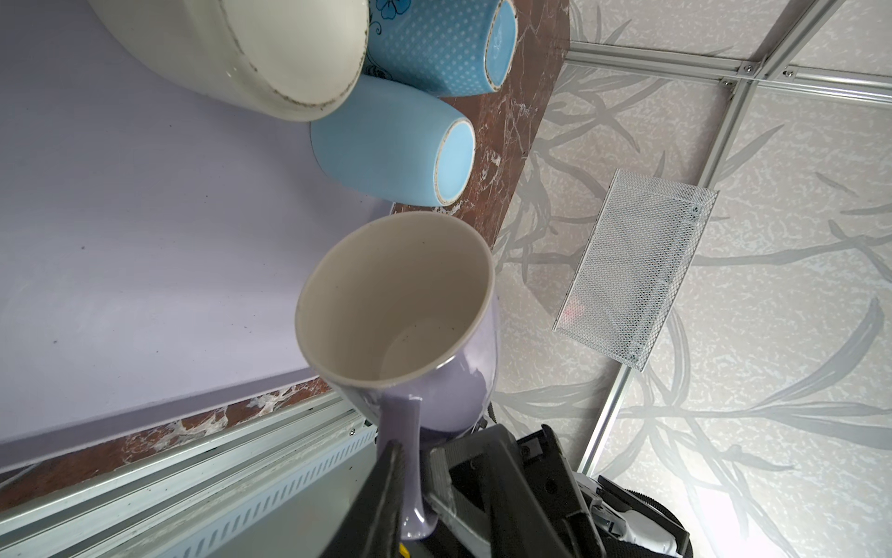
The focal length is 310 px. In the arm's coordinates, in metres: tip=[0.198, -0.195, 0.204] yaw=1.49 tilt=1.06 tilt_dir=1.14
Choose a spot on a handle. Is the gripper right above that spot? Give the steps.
Handle: at (401, 411)
Where the gripper would land: (126, 243)
Error right in the picture ~ 0.008 m
Error up in the picture ~ -0.007 m
Picture right, in the arm's axes = (cos(yaw), sin(yaw)) = (cos(1.49), sin(1.49)) = (0.081, 0.997)
Picture up, in the arm's axes = (-sin(yaw), cos(yaw)) = (-0.997, 0.081)
Move = error right * picture right + error up * picture up = 0.008 * (0.081, 0.997) + (-0.007) * (-0.997, 0.081) = (0.008, 0.007) m
New position = tip + move = (0.198, -0.195) + (0.008, 0.007) = (0.206, -0.188) m
Length of the move = sqrt(0.008**2 + 0.007**2) = 0.011 m
Lined up (within 0.02 m)? 0.011 < 0.02, so yes
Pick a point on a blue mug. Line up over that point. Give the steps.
Blue mug: at (395, 142)
Where the gripper would land: (126, 243)
Error right in the picture ~ 0.136 m
Error up in the picture ~ 0.018 m
Picture right, in the arm's axes = (cos(yaw), sin(yaw)) = (cos(1.49), sin(1.49)) = (0.081, 0.997)
Picture up, in the arm's axes = (-sin(yaw), cos(yaw)) = (-0.997, 0.081)
Move = error right * picture right + error up * picture up = 0.136 * (0.081, 0.997) + 0.018 * (-0.997, 0.081) = (-0.007, 0.137) m
New position = tip + move = (0.198, -0.195) + (-0.007, 0.137) = (0.191, -0.058) m
Length of the move = sqrt((-0.007)**2 + 0.137**2) = 0.137 m
Lined up already (within 0.02 m)? 0.137 >= 0.02, so no
